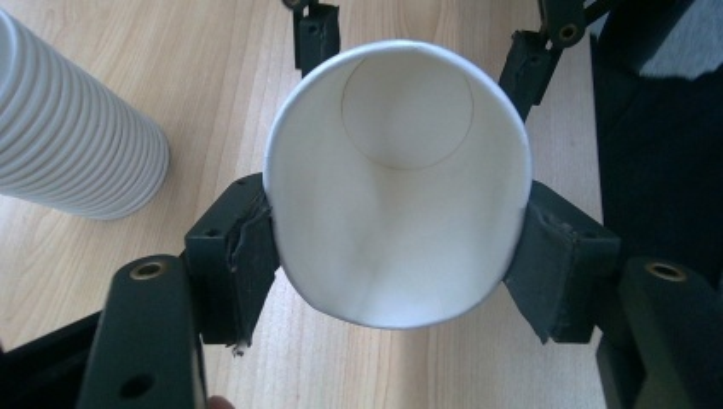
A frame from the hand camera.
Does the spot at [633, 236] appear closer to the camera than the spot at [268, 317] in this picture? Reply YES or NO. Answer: NO
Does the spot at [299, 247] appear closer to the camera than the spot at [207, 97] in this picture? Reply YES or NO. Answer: YES
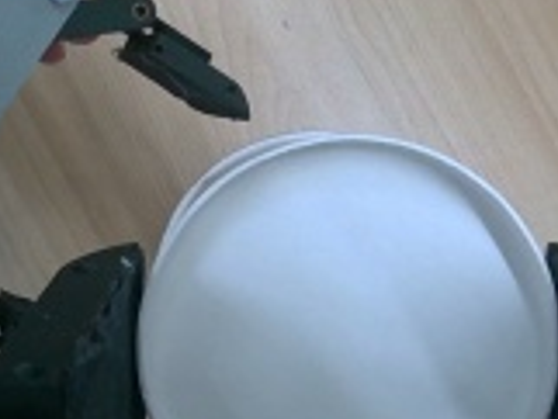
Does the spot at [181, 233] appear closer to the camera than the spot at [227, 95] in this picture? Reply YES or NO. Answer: YES
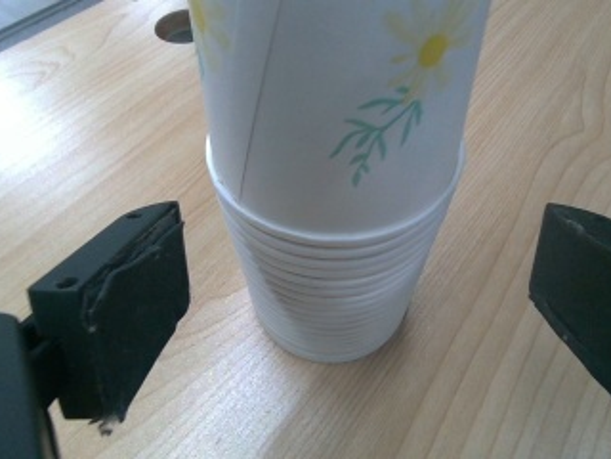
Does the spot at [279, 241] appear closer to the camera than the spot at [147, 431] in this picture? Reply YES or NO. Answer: YES
